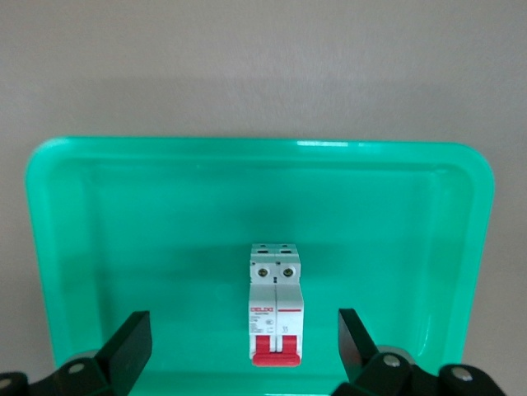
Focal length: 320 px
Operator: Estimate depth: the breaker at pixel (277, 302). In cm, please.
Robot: The breaker at pixel (277, 302) sits about 20.6 cm away.
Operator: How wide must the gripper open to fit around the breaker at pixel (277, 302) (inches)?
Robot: It measures about 1.4 in.
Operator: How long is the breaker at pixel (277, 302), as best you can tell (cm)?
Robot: Maybe 8.7 cm.
